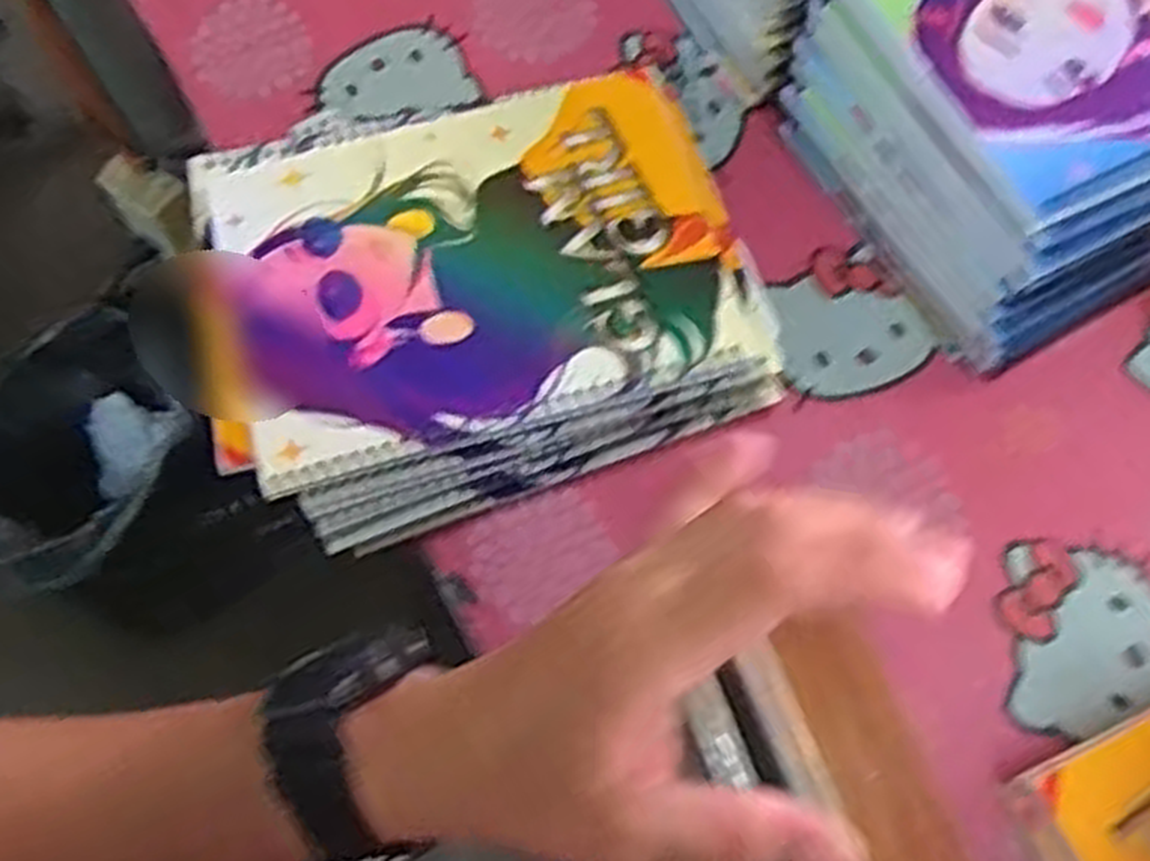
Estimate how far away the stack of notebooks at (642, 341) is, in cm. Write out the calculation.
Opposite edges: (211, 424), (733, 232)
Real span ~ 24.0 cm
Span in pixels = sqrt((733 - 211)**2 + (424 - 232)**2) = 556 px
Focal length ~ 1080 px
Distance from the camera = focal length * real span / span in pixels = 1080 * 24.0 / 556 = 46.6 cm
